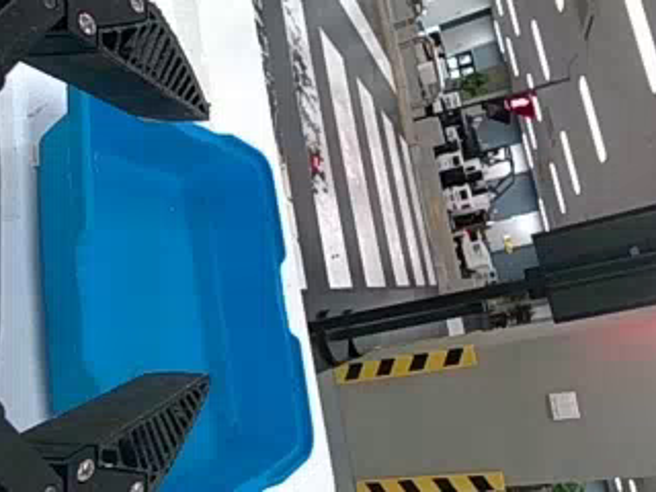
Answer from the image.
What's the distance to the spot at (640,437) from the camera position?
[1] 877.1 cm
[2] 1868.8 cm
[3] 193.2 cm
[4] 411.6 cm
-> [3]
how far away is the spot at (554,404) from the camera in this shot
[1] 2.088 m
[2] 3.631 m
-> [1]
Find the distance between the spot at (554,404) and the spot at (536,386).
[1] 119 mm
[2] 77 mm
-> [1]
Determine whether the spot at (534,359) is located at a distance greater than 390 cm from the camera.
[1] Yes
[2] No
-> [2]
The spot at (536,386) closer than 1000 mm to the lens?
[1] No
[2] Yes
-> [1]
